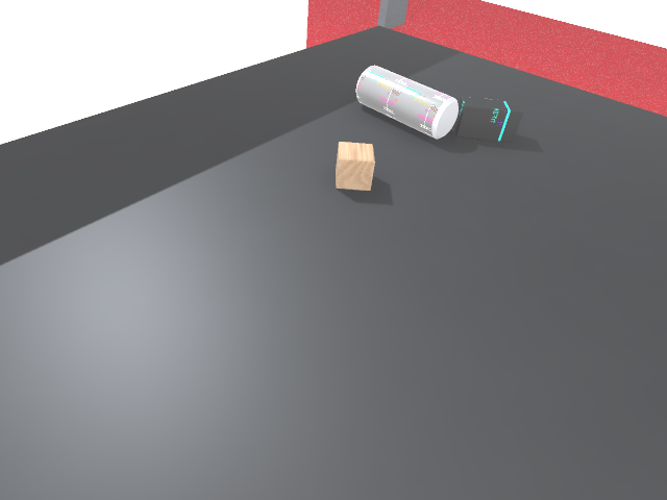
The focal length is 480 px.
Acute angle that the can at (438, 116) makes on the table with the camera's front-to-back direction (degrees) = 50
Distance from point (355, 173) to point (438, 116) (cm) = 15.6
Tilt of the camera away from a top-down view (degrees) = 49
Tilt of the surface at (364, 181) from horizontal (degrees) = 90
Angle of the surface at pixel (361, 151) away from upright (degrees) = 90
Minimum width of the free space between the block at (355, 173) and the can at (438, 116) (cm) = 11.2
